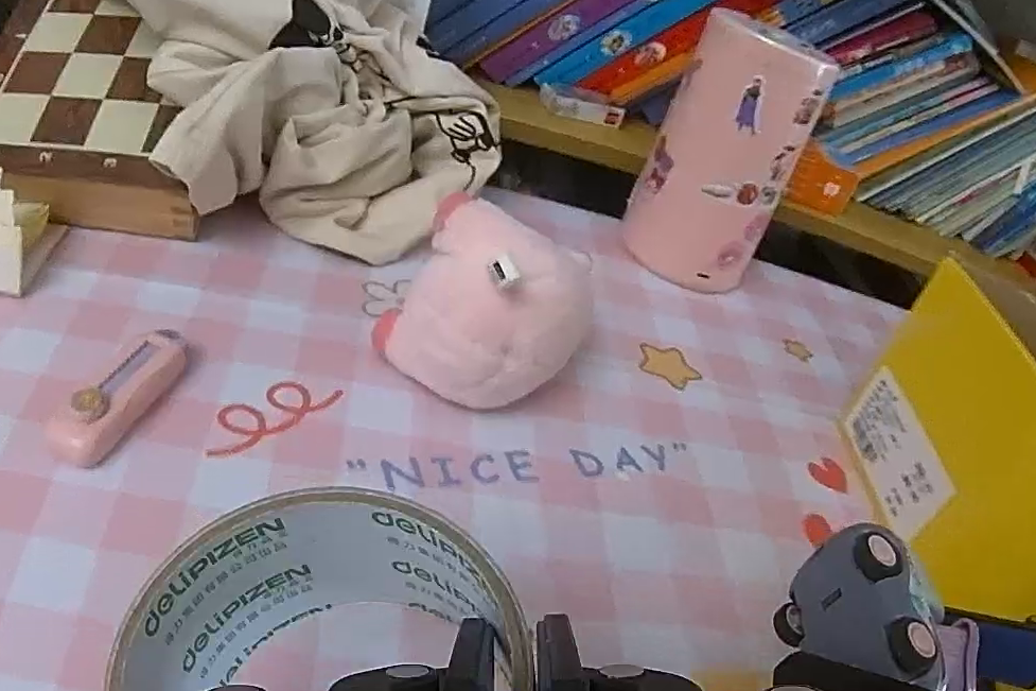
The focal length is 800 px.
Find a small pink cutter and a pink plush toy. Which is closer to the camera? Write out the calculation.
Small pink cutter: at (118, 394), depth ≈ 26.7 cm
Pink plush toy: at (494, 315), depth ≈ 29.7 cm
Depths: 26.7 < 29.7
Answer: small pink cutter
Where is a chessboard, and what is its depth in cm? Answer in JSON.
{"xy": [66, 81], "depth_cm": 32.5}
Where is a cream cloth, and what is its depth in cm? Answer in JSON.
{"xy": [296, 49], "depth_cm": 34.0}
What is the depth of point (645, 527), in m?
0.321
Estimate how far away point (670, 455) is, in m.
0.357
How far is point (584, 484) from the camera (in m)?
0.328
